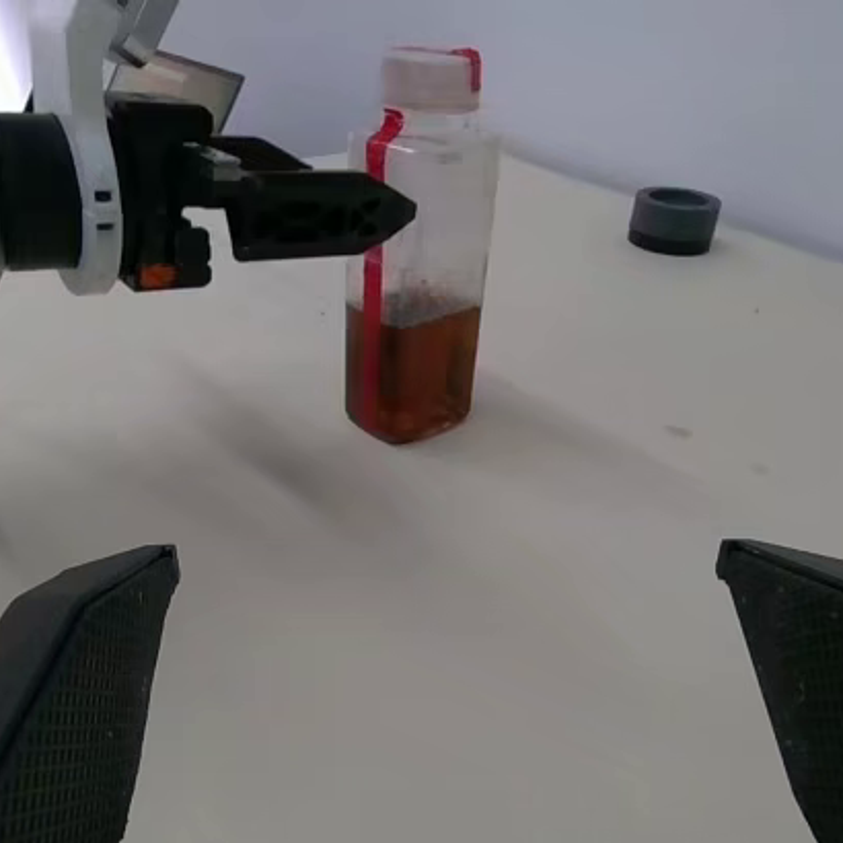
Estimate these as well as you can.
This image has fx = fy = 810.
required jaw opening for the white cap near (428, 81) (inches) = 0.9
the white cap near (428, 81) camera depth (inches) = 11.4
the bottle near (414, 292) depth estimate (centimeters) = 33.0
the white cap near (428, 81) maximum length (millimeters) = 36
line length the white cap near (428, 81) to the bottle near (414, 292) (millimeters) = 79
